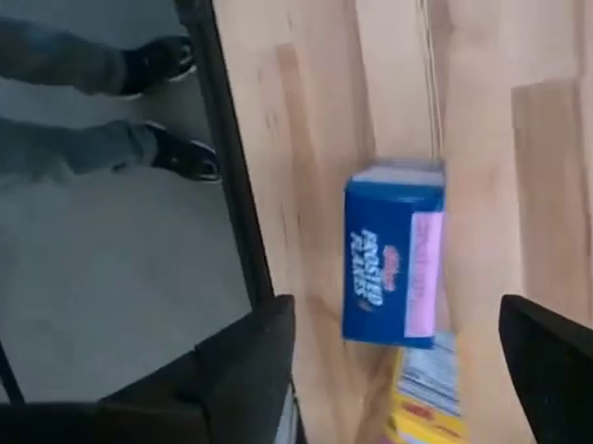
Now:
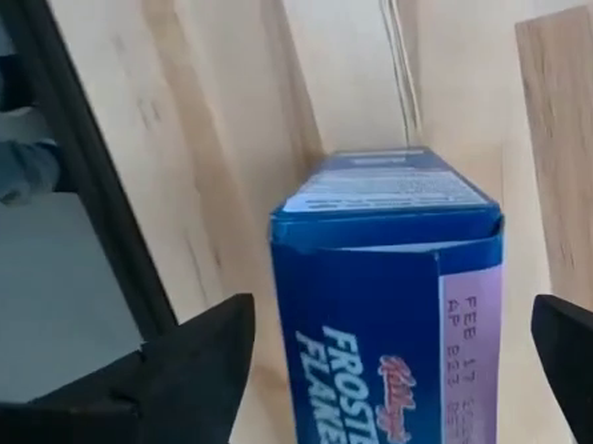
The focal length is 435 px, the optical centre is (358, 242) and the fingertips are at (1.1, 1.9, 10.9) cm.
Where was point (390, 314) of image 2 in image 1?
[391, 226]
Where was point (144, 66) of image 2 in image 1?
[273, 92]
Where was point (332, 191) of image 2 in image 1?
[376, 174]
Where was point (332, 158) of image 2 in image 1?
[383, 160]
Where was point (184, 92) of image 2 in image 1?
[295, 113]
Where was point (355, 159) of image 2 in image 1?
[395, 162]
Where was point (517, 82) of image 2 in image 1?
[509, 126]
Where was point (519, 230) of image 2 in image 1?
[501, 226]
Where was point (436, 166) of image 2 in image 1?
[437, 170]
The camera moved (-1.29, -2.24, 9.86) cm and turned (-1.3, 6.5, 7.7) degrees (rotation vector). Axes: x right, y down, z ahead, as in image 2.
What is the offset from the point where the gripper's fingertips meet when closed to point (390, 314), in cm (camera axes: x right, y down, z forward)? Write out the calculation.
Match in image 1: (391, 226)
Lens distortion: small
With the camera's turn undone = (391, 226) rotated by (1.3, -6.5, -7.7) degrees = (339, 215)
Disparity in y = 215 - 314 = -99 px
Pixels from centre = 215 - 242 = -27 px
Depth = (focal length × move down - pixels from centre × move ahead) / disparity = (435 × (-2.24) - (-27) × 9.86) / (-99) = (-974.4 - (-266.22)) / (-99) = -708.18 / (-99) = 7.2 cm
Right of the camera = (x - centre x) × depth / focal length = (390 - 358) × 7.2 / 435 = 0.5 cm
Down from the camera = (y - centre y) × depth / focal length = (314 - 242) × 7.2 / 435 = 1.2 cm
Offset = (right, down, depth) - fingertips = (0.5, 1.2, 7.2) - (1.1, 1.9, 10.9) = (-0.6, -0.7, -3.7) cm
Between the fingers? no
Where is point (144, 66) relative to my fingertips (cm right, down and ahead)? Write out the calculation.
Match in image 1: (273, 92)
Lens distortion: small
With the camera's turn undone = (273, 92) rotated by (1.3, -6.5, -7.7) degrees = (199, 93)
Disparity in x = 199 - 144 = 55 px
Pixels from centre = 199 - 358 = -159 px
Depth = (focal length × move right - pixels from centre × move ahead) / disparity = (435 × (-1.29) - (-159) × 9.86) / 55 = (-561.15 - (-1567.74)) / 55 = 1006.59 / 55 = 18.3 cm
Right of the camera ≈ -9.2 cm
Down from the camera ≈ -7.5 cm
Offset = (right, down, depth) - fingertips = (-9.2, -7.5, 18.3) - (1.1, 1.9, 10.9) = (-10.3, -9.4, 7.4) cm
Between the fingers? no
